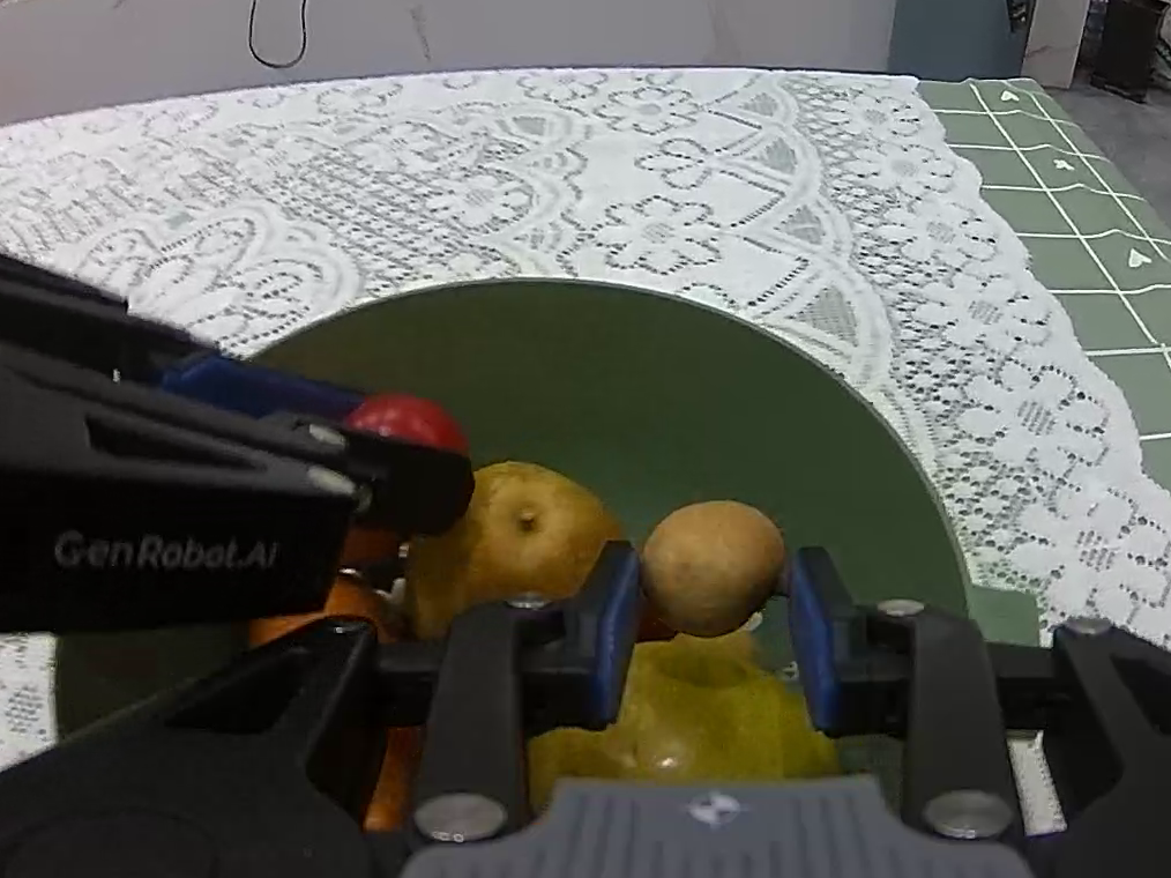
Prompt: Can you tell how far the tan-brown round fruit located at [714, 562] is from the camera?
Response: 13.8 cm or so.

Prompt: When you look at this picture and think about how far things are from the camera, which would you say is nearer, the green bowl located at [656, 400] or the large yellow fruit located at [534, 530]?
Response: Should be the large yellow fruit.

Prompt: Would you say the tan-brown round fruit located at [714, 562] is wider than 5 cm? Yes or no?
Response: No.

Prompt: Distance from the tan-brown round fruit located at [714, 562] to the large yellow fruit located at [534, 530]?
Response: Around 6.5 cm, point to point.

